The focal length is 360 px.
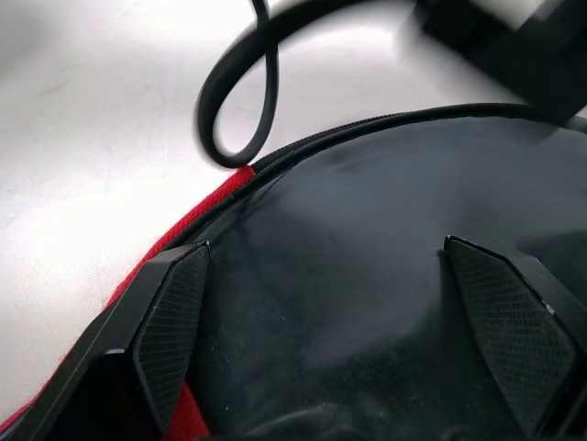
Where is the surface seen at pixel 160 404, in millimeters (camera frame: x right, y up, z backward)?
(-24, -34, -68)

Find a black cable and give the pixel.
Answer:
(238, 91)

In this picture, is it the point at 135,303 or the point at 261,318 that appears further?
the point at 261,318

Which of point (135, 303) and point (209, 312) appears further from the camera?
point (209, 312)

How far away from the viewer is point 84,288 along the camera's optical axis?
0.412 feet

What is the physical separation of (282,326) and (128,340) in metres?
0.044

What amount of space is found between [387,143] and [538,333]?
0.078 meters

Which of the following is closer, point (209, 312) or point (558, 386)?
point (558, 386)

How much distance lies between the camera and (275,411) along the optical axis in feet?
0.269

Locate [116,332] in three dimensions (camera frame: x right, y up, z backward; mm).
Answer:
(-29, -19, -62)

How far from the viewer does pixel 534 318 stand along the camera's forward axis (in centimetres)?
6.8

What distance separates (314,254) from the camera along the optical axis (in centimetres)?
10.6

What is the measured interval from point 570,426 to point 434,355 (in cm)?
3.2

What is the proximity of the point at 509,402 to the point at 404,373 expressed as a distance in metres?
0.023

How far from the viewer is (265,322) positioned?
96mm

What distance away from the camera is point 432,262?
0.104m

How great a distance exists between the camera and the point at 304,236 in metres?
0.108

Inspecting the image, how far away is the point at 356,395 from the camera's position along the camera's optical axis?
0.085 metres
